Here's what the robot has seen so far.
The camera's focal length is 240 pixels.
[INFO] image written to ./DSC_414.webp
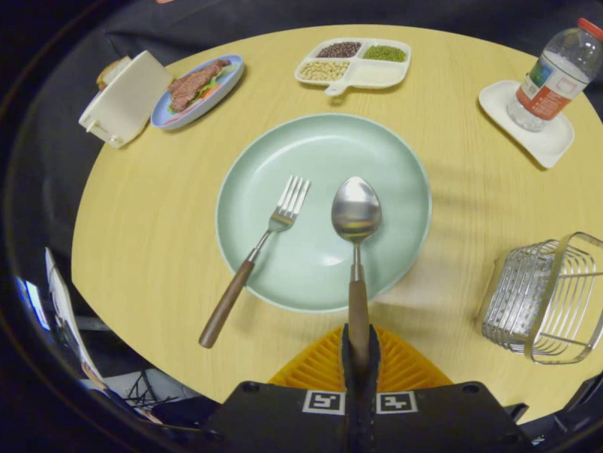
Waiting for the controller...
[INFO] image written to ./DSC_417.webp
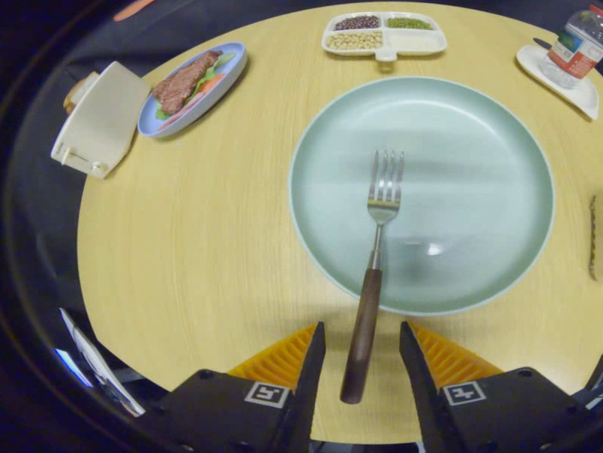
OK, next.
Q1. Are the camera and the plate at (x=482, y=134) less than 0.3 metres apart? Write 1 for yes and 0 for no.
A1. 1

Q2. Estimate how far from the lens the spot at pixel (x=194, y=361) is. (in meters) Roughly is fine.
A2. Approximately 0.20 metres

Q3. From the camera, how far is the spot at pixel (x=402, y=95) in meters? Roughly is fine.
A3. Approximately 0.17 metres

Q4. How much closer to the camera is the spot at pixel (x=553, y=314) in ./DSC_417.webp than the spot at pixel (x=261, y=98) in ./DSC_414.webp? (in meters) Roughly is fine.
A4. 0.21 metres

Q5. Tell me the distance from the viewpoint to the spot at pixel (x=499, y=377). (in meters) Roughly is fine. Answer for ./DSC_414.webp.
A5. Approximately 0.13 metres

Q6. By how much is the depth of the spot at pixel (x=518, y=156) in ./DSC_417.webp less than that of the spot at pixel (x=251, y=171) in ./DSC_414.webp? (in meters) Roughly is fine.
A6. 0.12 metres

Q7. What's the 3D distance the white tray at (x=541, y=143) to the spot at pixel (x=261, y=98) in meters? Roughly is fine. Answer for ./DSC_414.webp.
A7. Approximately 0.39 metres

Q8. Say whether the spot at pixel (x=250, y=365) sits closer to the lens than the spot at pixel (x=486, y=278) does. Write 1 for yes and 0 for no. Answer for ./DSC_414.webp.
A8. 0

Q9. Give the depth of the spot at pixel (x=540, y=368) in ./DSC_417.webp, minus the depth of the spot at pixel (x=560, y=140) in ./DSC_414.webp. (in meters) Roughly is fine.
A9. -0.06 metres

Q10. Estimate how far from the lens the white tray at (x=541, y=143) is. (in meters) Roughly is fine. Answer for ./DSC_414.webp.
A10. Approximately 0.16 metres

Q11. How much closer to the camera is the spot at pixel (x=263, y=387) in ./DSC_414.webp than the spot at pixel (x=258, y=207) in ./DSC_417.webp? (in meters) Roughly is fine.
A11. 0.13 metres

